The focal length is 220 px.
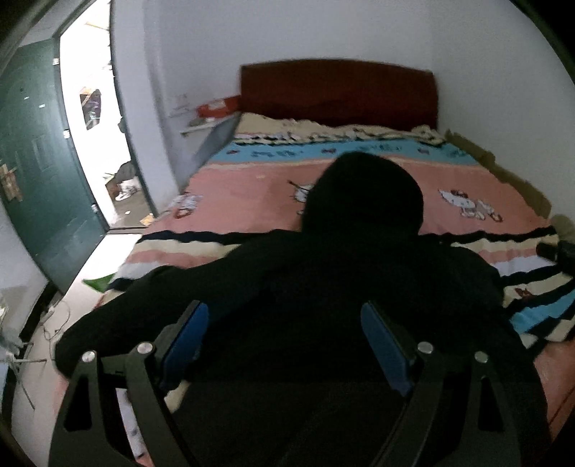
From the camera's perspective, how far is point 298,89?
4.103 feet

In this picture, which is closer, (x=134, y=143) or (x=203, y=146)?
(x=134, y=143)

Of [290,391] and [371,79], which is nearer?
[290,391]

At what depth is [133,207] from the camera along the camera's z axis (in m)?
1.911

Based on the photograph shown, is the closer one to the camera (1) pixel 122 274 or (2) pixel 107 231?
(1) pixel 122 274

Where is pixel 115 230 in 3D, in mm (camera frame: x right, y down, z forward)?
(-1551, -112, 1599)

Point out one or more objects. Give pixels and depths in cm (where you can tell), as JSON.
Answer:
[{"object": "green door", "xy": [32, 179]}, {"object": "dark red headboard", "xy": [338, 89], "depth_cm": 121.7}, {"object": "open doorway", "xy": [97, 125]}, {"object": "large black hooded garment", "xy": [323, 287], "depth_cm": 33.3}, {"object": "wall shelf", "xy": [209, 123], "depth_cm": 115.4}]

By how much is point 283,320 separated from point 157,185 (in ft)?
4.245

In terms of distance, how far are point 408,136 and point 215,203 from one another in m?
1.237

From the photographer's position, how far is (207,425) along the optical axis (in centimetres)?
17.8

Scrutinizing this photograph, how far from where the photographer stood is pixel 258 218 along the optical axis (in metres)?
0.572

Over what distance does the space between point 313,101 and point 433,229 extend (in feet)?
4.028

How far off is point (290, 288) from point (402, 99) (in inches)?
63.68

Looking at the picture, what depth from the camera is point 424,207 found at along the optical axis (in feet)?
1.929

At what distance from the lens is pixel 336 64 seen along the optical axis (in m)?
1.119

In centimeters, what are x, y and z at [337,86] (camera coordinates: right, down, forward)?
(36.2, -106.2, 120.6)

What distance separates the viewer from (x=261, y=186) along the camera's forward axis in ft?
2.392

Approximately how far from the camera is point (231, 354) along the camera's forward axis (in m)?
0.261
